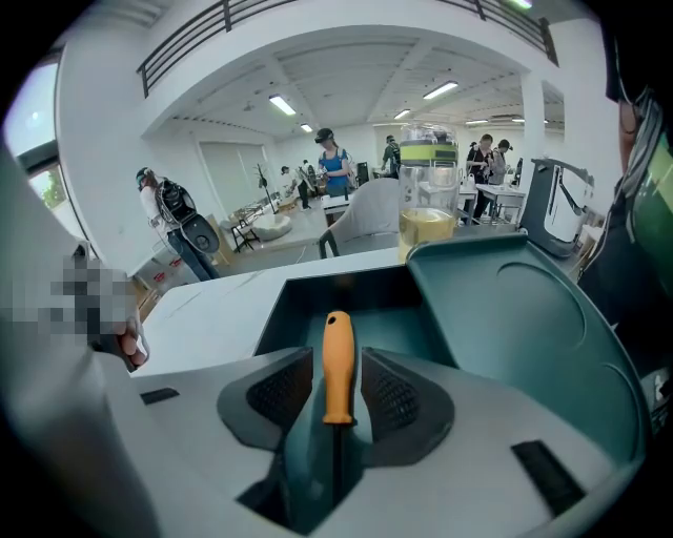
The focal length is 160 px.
[request] Distance of the spot at pixel (357, 245) from the lens? In feet, please. A rough figure will do. Don't use digits.
[reply] Three feet.
[request] The spot at pixel (215, 152) or the spot at pixel (258, 145): which one is farther away from the camera?
[reply] The spot at pixel (258, 145).
[request] Please tell me the depth of the spot at pixel (209, 171) as seen from the camera. In feet, please. A rough figure will do. Don't use digits.
[reply] Eight feet.
[request] Along the viewing direction, how far away is the spot at pixel (270, 261)? In feet, please. A rough figure will do. Don't use digits.
[reply] Six feet.
